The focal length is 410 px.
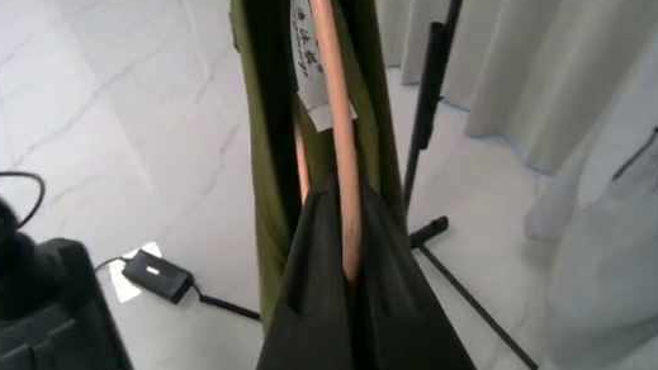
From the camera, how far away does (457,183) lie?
58.69 inches

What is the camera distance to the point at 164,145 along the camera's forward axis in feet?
5.283

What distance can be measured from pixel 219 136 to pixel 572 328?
1.383 m

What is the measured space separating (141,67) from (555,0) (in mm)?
1720

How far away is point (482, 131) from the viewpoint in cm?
159.7

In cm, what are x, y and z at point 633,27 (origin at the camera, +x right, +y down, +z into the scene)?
(75.7, -39.3, 106.5)

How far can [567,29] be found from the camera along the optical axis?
3.994ft

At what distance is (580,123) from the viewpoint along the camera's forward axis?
4.245 ft

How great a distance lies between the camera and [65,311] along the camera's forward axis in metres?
0.452

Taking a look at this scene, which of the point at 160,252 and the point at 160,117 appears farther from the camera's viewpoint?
the point at 160,117

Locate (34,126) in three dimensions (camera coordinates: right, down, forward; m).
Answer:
(-1.242, -0.251, 1.654)

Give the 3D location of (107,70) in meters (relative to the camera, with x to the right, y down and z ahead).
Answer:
(-1.073, -0.557, 1.931)

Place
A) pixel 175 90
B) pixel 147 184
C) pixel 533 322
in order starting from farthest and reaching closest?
pixel 175 90 → pixel 147 184 → pixel 533 322

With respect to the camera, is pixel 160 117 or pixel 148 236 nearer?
pixel 148 236

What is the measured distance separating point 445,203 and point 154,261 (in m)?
0.972

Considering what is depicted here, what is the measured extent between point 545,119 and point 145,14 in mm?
2113

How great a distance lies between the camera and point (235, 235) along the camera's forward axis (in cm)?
135.2

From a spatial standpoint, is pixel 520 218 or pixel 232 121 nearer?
pixel 520 218

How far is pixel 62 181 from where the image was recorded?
1462mm

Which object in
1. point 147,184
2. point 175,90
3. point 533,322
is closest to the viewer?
point 533,322

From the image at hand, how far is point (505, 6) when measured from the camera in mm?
1293

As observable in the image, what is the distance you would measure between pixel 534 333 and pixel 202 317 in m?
0.927

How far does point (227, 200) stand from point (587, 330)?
1.137 meters
